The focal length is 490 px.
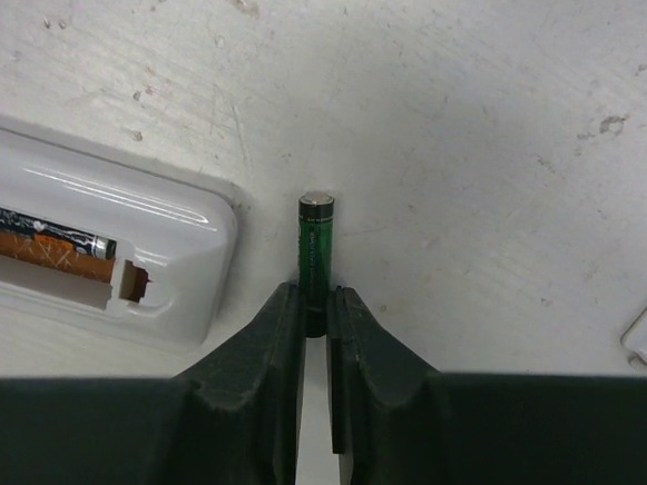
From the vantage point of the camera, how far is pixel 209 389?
0.07m

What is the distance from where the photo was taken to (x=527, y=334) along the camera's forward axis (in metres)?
0.15

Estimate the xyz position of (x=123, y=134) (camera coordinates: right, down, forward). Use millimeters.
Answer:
(-55, -30, 133)

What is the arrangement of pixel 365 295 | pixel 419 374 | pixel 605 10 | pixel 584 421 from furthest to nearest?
pixel 365 295 → pixel 605 10 → pixel 419 374 → pixel 584 421

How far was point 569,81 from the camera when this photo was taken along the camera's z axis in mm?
124

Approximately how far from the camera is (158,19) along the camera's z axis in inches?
4.75

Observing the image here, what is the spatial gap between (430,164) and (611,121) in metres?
0.05

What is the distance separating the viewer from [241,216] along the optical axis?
0.464ft

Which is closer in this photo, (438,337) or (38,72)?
(38,72)

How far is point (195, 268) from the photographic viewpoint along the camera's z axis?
12.9 centimetres

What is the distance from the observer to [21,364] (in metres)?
0.17

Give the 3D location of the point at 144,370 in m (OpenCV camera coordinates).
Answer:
(-0.061, 0.044, 0.164)

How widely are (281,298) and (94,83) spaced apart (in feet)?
0.25

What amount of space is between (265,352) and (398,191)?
2.64 inches

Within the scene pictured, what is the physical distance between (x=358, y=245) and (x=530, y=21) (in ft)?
0.24

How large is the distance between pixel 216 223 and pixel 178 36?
0.160 ft

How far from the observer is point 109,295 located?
132mm

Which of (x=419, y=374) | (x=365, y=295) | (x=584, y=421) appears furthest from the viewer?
(x=365, y=295)

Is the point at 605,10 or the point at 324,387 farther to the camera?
the point at 324,387

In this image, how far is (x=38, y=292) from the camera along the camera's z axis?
129mm

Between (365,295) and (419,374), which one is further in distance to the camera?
(365,295)

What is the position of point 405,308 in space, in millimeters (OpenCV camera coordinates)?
(26, 21, 153)

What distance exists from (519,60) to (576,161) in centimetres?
3.3
